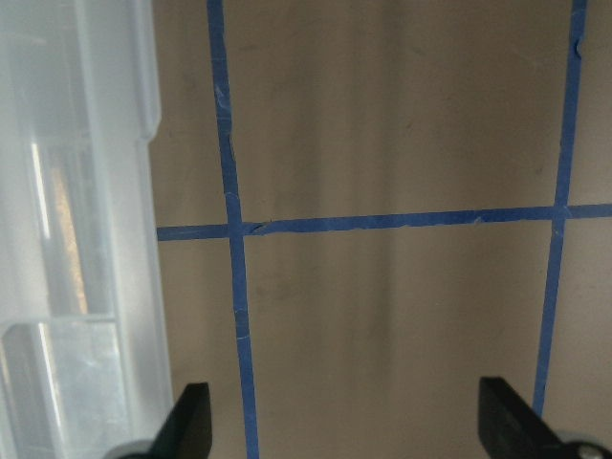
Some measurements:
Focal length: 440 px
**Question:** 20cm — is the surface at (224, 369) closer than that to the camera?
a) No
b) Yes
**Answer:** a

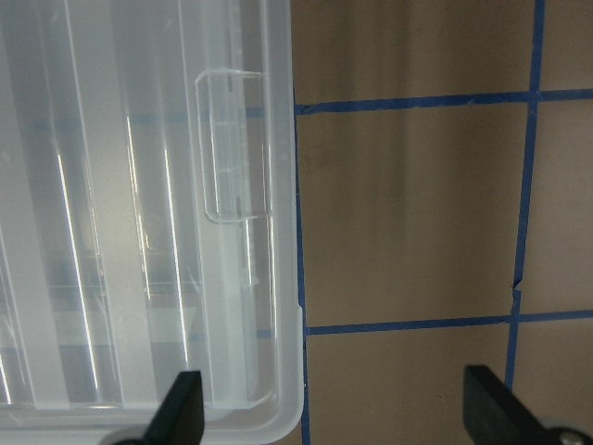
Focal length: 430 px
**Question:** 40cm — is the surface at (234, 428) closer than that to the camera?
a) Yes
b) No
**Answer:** a

